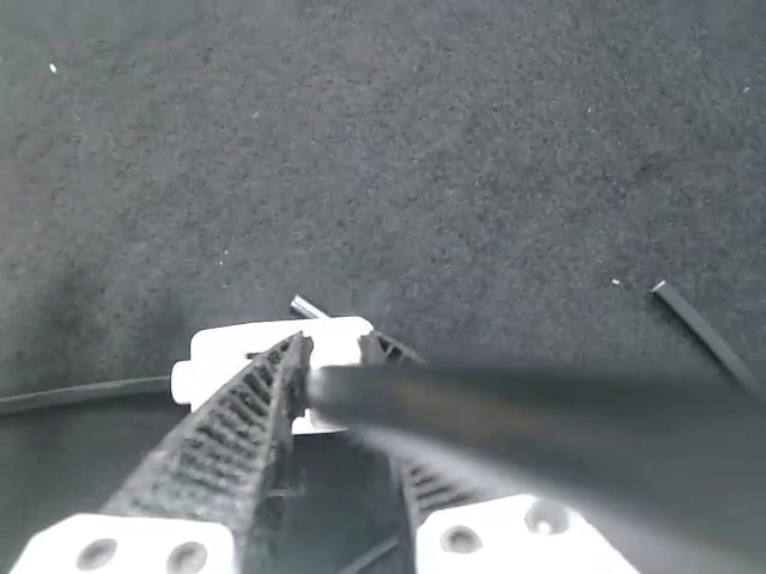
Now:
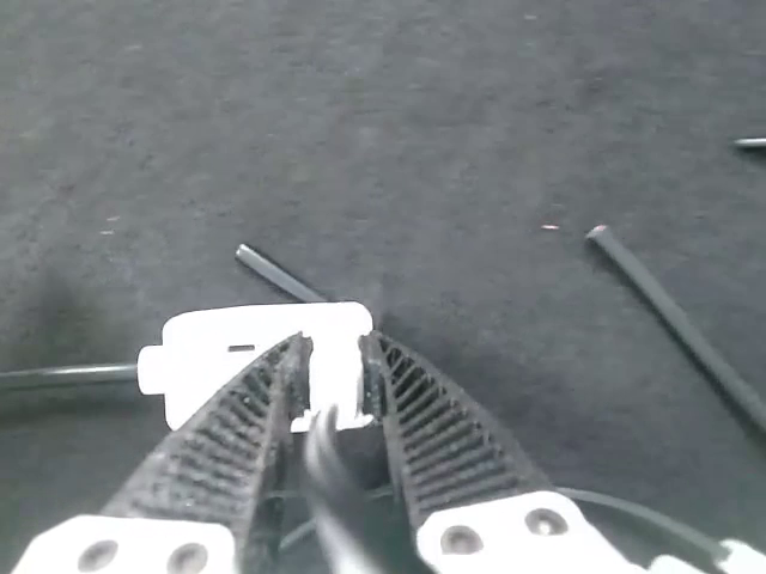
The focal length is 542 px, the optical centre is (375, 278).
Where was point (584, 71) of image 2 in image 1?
[639, 154]
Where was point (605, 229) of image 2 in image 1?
[666, 285]
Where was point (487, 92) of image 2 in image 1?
[554, 167]
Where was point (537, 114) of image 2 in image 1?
[599, 186]
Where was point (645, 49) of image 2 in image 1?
[691, 140]
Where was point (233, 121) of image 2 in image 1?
[334, 178]
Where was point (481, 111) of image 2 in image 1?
[549, 182]
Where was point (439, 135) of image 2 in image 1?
[512, 199]
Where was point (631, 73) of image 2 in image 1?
[680, 158]
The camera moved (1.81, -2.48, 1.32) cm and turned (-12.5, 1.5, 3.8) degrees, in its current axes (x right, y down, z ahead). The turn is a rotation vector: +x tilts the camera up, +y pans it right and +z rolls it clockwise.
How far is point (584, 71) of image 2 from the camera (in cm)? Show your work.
Match in image 1: (639, 154)
Lens distortion: small
Without the rotation = (639, 154) rotated by (12.5, -1.5, -3.8) degrees = (629, 5)
Disparity in y = 5 - 71 = -66 px
Pixels from centre = 5 - 278 = -273 px
Depth = (focal length * move down - pixels from centre * move ahead) / disparity = (542 * (-2.48) - (-273) * 1.32) / (-66) = (-1344.16 - (-360.36)) / (-66) = -983.8 / (-66) = 14.9 cm
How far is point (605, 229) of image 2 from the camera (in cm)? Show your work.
Match in image 1: (666, 285)
Lens distortion: small
Without the rotation = (666, 285) rotated by (12.5, -1.5, -3.8) degrees = (651, 147)
Disparity in y = 147 - 229 = -82 px
Pixels from centre = 147 - 278 = -131 px
Depth = (focal length * move down - pixels from centre * move ahead) / disparity = (542 * (-2.48) - (-131) * 1.32) / (-82) = (-1344.16 - (-172.92)) / (-82) = -1171.24 / (-82) = 14.3 cm
